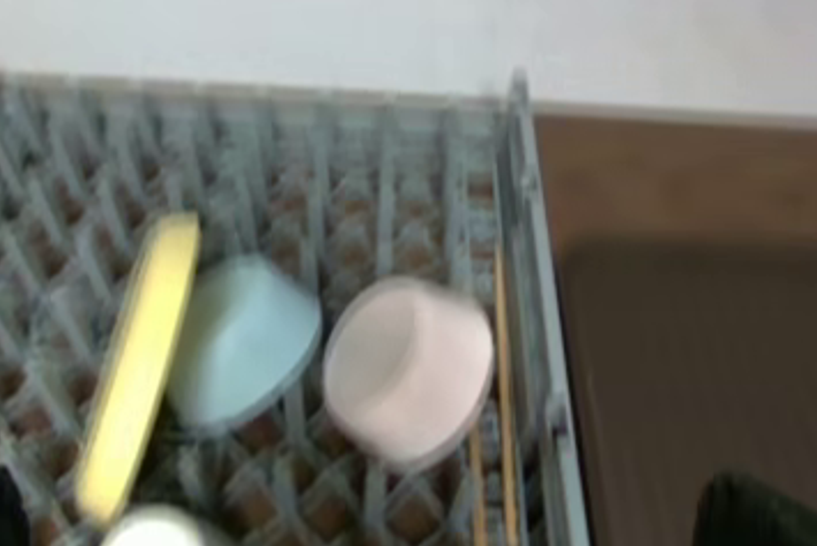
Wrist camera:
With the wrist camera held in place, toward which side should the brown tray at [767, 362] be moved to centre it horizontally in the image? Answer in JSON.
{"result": "left"}
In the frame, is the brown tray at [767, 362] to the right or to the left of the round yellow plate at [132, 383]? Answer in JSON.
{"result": "right"}
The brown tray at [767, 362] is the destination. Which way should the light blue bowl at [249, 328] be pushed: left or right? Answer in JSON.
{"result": "right"}
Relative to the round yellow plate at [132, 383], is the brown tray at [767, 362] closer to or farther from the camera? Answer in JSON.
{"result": "farther"}
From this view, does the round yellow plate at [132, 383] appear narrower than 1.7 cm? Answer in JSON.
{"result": false}
